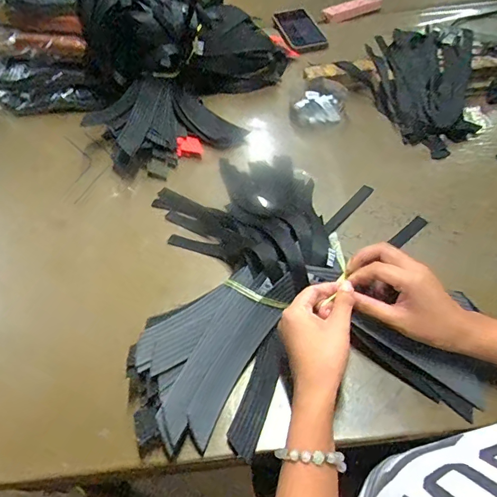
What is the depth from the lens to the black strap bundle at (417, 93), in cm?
71.0
